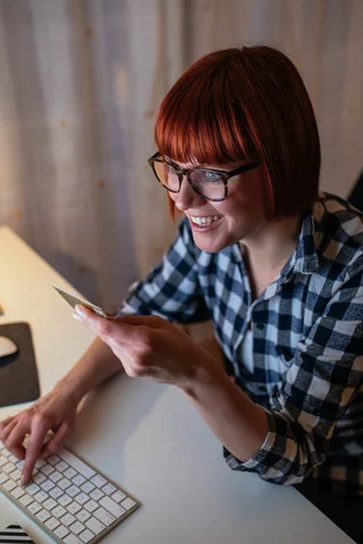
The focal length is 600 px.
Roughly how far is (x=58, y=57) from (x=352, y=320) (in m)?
1.00

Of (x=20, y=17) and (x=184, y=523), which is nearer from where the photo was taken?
(x=184, y=523)

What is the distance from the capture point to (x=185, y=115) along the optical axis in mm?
811

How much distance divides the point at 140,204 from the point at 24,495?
1.06 meters

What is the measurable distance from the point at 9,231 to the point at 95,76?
455 mm

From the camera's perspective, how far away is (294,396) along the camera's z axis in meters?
0.84

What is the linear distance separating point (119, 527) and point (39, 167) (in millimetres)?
1025

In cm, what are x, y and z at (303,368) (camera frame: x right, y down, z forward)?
(17, 14, 84)

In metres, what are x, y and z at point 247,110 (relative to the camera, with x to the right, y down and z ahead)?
(0.09, -0.21, 0.78)

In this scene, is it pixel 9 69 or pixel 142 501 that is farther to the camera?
pixel 9 69

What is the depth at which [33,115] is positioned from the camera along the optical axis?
1.46 meters

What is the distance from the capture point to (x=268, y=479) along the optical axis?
80cm

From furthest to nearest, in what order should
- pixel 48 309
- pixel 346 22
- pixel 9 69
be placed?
pixel 346 22, pixel 9 69, pixel 48 309

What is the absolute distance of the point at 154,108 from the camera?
161 centimetres

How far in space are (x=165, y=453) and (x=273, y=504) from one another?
0.16 m

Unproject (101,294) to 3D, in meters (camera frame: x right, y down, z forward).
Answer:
(-0.24, 0.07, 1.78)

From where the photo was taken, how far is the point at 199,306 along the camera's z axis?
1170 millimetres

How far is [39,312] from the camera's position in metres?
1.17

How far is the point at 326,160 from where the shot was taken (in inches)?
80.1

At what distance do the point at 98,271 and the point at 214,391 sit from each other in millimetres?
1030

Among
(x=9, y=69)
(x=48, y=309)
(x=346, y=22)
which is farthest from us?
(x=346, y=22)

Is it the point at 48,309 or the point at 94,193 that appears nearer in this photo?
the point at 48,309

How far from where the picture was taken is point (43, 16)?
1381mm
